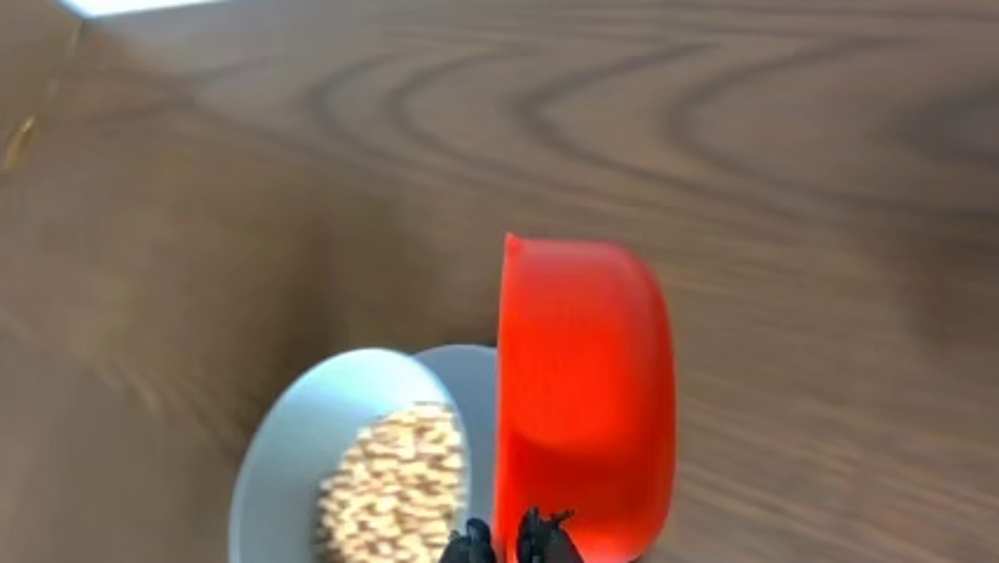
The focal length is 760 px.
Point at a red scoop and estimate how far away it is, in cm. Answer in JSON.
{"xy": [585, 453], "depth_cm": 11.9}
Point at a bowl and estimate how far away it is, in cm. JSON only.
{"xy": [367, 383], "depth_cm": 32.5}
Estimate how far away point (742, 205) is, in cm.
33.2
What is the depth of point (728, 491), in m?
0.294
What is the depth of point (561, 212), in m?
0.388
